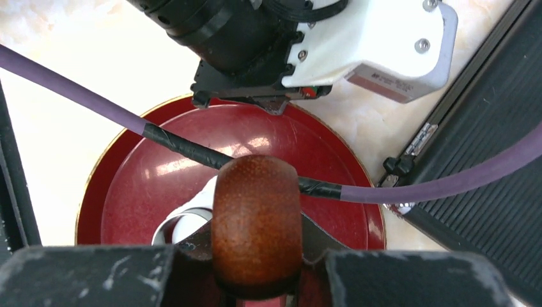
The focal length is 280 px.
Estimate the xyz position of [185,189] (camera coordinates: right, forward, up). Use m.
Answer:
(-0.090, 0.288, -0.036)

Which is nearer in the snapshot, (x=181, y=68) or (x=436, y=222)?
(x=436, y=222)

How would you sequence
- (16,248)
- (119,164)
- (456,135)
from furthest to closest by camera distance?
(16,248) → (119,164) → (456,135)

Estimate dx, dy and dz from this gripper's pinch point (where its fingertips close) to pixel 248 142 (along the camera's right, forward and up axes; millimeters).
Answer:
(-19, 135, 33)

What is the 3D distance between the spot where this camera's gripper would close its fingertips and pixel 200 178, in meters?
0.155

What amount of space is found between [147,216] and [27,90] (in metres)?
0.191

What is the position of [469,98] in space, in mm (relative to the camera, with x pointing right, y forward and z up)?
(156, 214, 44)

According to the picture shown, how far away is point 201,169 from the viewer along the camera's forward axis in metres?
0.287

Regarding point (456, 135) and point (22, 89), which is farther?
point (22, 89)

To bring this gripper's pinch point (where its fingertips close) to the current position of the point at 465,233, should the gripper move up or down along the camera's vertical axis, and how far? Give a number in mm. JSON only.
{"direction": "down", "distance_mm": 41}

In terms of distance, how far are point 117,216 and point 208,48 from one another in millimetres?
231

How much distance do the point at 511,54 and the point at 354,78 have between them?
0.172 meters

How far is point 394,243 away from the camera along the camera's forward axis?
0.282 meters

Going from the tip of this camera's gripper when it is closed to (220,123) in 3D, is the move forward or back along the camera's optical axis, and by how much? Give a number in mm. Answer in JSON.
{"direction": "forward", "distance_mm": 135}

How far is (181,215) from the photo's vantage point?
27.8 centimetres

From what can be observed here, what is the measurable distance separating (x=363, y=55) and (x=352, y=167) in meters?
0.174

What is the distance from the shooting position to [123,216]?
11.51 inches

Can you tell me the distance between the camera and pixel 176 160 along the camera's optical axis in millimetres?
288

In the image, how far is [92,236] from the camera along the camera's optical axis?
28.4 cm

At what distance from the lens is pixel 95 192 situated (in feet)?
0.911

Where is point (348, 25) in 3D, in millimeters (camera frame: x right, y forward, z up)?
(33, 116, 55)

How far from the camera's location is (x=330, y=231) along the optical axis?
0.281 m

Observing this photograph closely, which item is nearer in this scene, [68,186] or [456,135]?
[456,135]

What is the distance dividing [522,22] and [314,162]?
7.89 inches

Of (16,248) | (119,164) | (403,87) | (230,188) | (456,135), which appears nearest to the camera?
(230,188)

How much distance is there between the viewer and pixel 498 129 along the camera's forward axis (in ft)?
0.690

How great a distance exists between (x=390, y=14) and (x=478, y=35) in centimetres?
23.4
